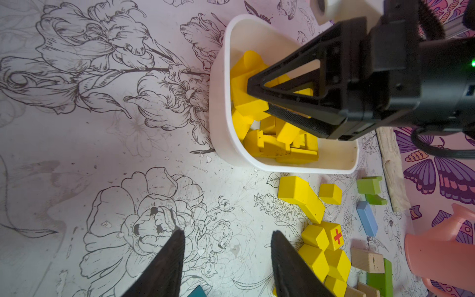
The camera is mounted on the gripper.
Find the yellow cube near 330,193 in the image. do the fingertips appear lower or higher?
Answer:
Lower.
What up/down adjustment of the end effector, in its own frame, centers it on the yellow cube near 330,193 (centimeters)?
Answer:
10.7 cm down.
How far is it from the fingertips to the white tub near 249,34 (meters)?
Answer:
0.204 m.
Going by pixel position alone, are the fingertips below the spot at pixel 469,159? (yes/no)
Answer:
Yes.
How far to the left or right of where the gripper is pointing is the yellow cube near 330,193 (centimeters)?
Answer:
17.2 cm right.
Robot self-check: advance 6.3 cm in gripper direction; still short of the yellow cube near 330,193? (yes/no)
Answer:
Yes.
